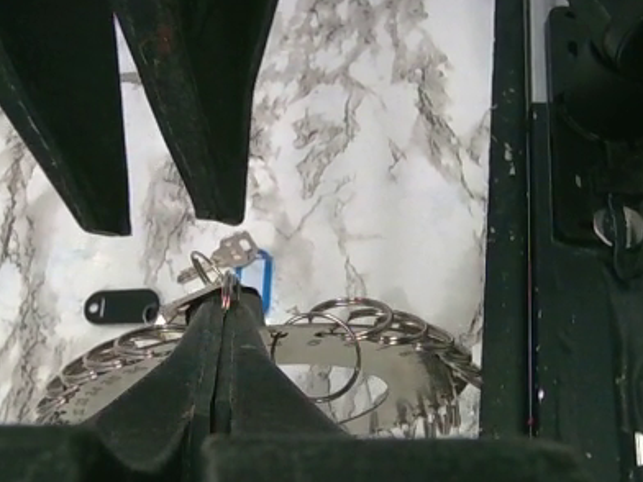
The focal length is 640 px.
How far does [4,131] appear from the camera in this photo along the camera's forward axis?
1.483ft

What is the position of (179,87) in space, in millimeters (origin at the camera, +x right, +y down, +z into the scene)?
(-24, -26, 107)

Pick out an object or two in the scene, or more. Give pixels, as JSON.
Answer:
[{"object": "ring", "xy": [358, 364]}]

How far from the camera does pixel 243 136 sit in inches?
4.93

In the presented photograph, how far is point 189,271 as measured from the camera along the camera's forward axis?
357mm

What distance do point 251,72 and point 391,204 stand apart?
296 millimetres

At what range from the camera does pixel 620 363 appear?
0.368m

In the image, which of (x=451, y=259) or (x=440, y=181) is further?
(x=440, y=181)

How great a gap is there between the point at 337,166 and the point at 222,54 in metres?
0.318

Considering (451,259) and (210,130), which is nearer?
(210,130)

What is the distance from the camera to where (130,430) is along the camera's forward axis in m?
0.076

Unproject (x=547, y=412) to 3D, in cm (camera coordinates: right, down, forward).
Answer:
(11.9, 9.2, 35.6)

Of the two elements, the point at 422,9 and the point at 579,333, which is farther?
the point at 422,9

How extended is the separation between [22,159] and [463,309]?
317 millimetres

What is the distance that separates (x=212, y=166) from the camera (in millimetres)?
117

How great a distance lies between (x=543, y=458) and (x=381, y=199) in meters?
0.390

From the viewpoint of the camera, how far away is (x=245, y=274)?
392 millimetres

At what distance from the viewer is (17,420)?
1.144 feet
